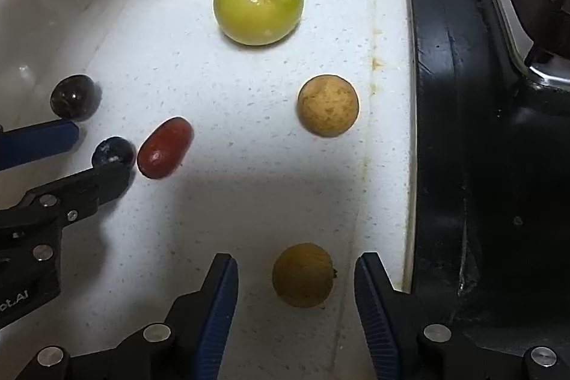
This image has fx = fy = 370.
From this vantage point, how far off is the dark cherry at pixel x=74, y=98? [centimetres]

18.1cm.

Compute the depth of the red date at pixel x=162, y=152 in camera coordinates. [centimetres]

16.0cm.

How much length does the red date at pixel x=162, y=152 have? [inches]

1.3in.

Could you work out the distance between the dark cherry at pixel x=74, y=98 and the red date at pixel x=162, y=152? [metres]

0.075m.

